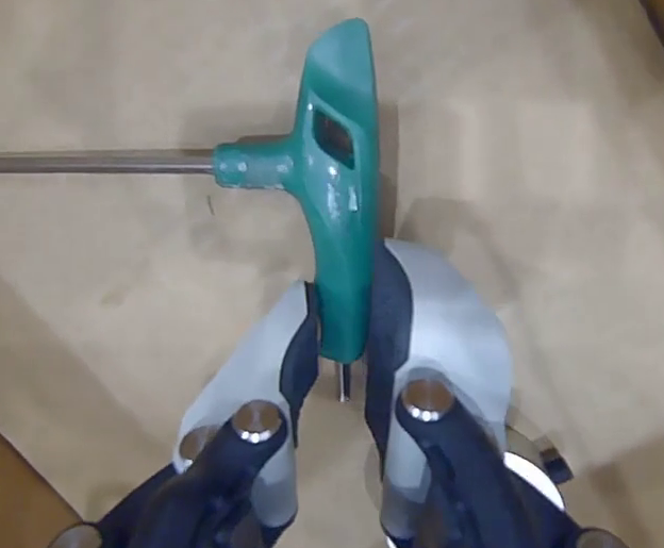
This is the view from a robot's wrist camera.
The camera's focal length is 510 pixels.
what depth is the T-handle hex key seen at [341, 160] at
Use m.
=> ~0.104 m
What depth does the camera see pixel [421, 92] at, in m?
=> ~0.116 m
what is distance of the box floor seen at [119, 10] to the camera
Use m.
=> ~0.121 m
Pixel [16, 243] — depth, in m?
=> ~0.143 m
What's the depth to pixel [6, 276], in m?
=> ~0.147 m
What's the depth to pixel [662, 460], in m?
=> ~0.135 m
